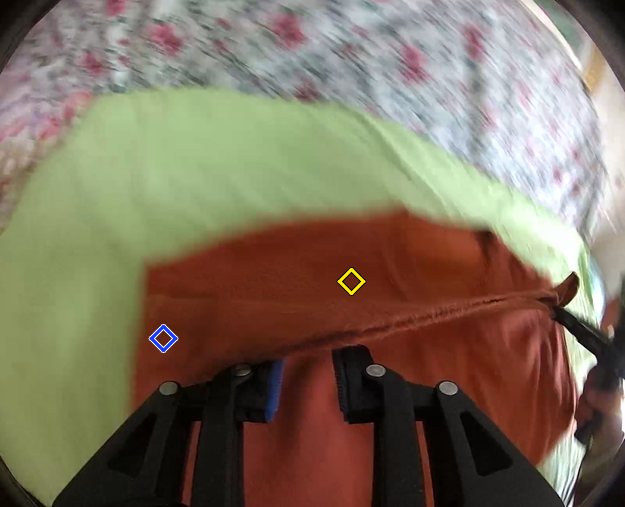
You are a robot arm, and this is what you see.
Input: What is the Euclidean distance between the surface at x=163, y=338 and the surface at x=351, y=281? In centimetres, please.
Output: 13.1
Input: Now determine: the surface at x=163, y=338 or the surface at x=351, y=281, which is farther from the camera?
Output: surface at x=351, y=281
